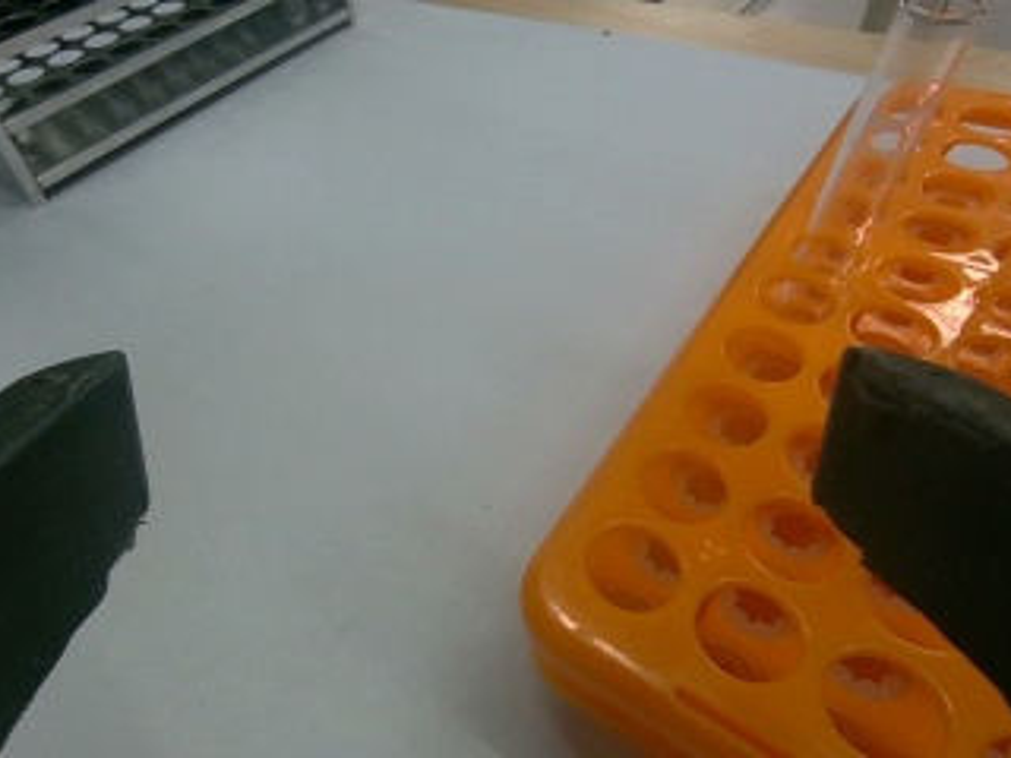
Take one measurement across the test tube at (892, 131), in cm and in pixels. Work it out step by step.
Physical size ≈ 1.6 cm
Edges: (855, 113), (917, 144)
Size in pixels = √((917 - 855)² + (144 - 113)²) = 69 px
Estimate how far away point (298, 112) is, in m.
0.382
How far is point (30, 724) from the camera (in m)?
0.175
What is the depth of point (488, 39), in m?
0.422
